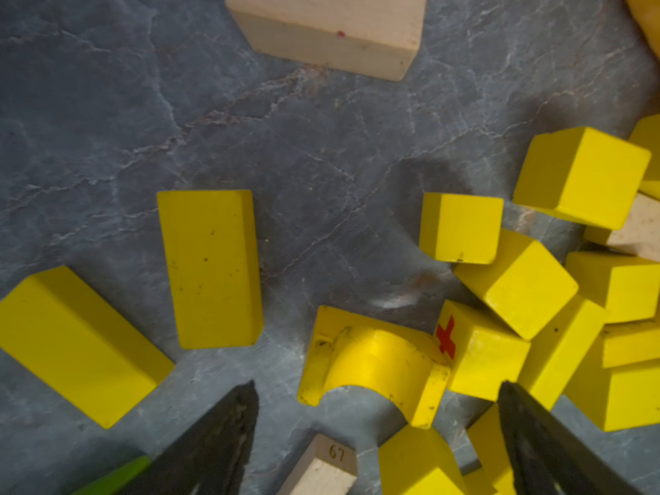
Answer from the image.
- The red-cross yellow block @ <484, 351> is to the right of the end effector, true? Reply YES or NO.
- YES
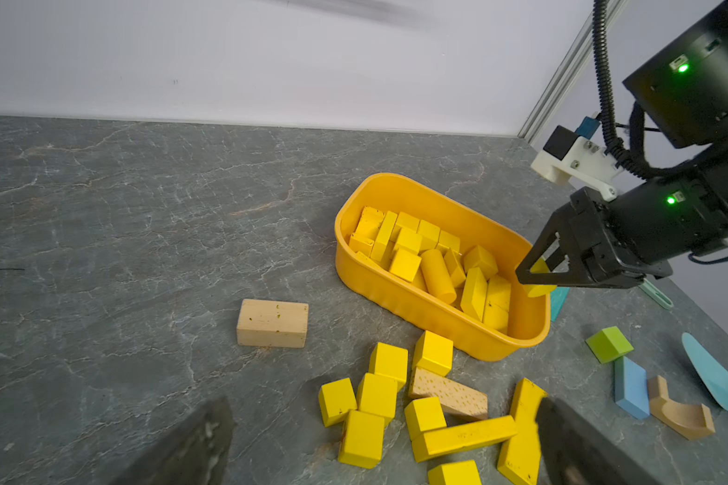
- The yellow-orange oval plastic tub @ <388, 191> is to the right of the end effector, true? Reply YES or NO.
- YES
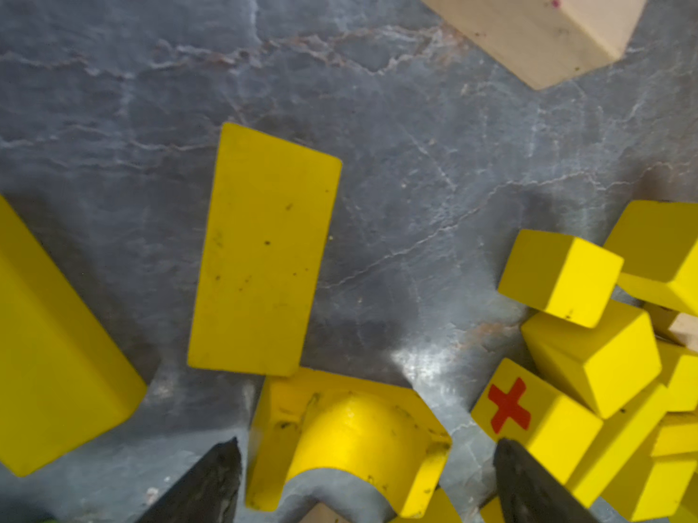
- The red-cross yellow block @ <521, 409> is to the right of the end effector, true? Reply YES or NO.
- YES
